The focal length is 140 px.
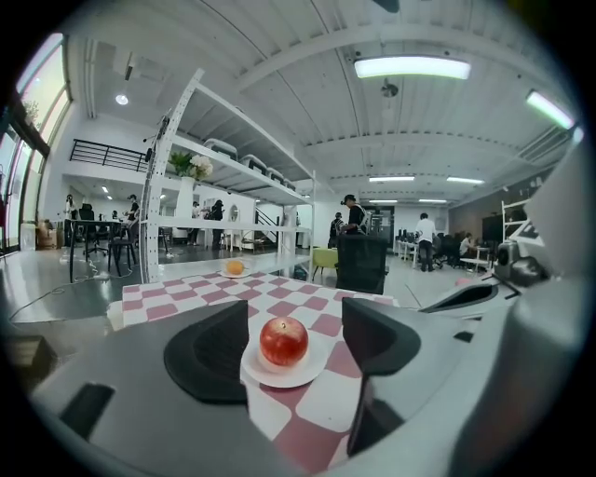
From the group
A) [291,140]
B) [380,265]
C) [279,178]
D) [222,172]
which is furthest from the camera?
[291,140]

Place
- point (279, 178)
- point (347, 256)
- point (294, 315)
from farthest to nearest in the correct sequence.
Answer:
point (279, 178) → point (347, 256) → point (294, 315)

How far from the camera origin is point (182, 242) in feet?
13.580

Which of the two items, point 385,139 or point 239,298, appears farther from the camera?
point 385,139

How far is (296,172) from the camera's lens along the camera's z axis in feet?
6.381

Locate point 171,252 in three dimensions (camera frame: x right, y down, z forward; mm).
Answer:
(-3036, 426, 2732)

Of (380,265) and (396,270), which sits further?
(396,270)

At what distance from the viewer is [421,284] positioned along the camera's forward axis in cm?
236.4

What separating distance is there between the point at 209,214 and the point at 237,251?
52.85 inches

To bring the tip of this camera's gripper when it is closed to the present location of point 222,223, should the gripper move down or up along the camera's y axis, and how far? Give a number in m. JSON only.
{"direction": "up", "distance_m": 0.130}

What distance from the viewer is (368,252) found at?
118.3 cm

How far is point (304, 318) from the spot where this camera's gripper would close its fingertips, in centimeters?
27.6

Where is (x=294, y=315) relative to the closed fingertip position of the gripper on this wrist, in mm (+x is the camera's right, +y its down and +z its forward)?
(-14, 160, 236)

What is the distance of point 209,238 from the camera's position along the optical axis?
12.979 ft

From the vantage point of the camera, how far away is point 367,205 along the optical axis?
5.558 m

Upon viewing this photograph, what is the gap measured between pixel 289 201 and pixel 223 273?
1.586 m

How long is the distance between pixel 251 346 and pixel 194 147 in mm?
910

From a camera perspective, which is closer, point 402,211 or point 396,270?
point 396,270

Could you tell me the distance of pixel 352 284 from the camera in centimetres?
135.4

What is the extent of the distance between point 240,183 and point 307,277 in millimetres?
1817

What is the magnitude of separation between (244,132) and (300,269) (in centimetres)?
222.0

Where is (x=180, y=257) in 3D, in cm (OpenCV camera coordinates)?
(-245.8, 46.8, 244.2)

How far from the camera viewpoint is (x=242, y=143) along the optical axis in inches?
47.08

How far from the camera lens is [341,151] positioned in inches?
119.00

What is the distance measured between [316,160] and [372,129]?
174.8 cm

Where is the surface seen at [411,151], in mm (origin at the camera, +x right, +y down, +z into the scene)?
(2665, -1969, 2460)

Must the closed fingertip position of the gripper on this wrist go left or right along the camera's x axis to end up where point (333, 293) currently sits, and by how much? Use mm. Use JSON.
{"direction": "right", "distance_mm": 126}
